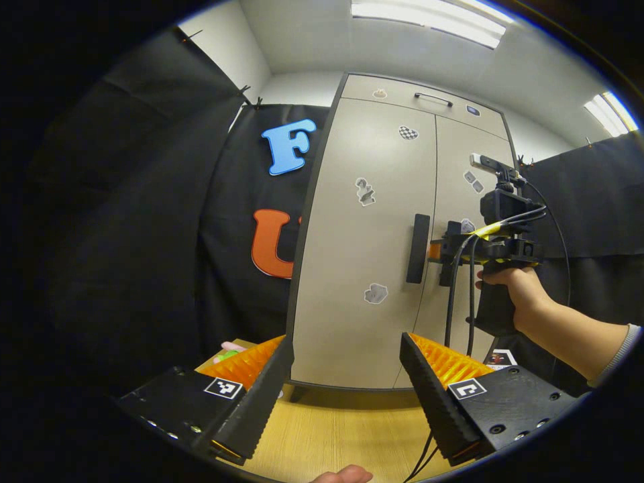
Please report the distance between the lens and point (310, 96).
approximately 89.9 centimeters
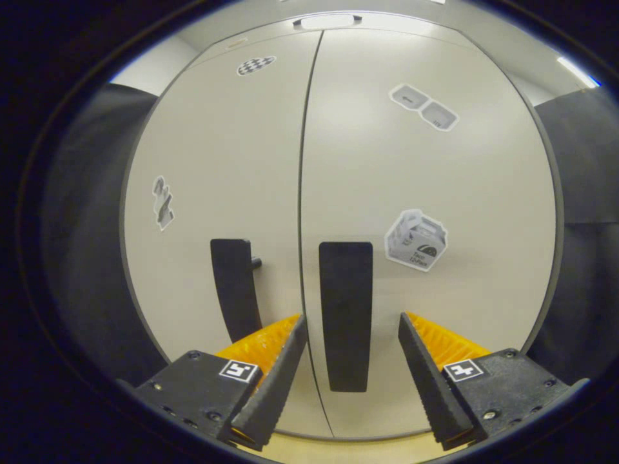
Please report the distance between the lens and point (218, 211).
approximately 16.2 centimeters
